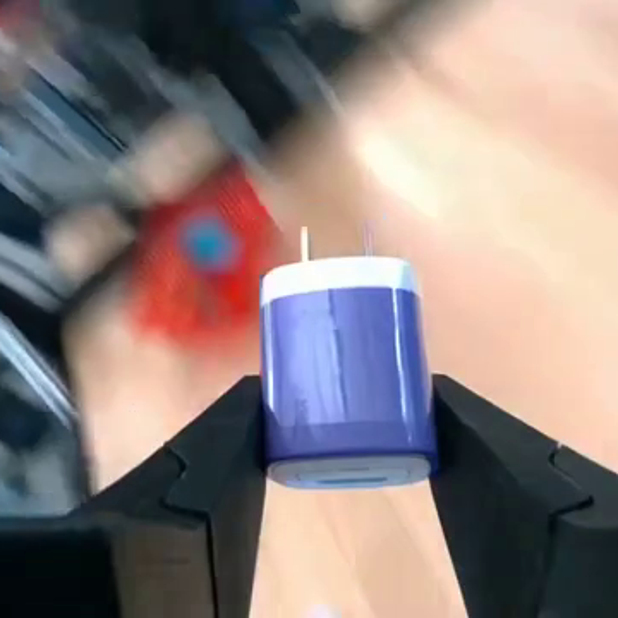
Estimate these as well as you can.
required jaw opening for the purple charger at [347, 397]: 2.8cm
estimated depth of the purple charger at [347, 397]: 8.9cm
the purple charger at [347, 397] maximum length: 4.3cm
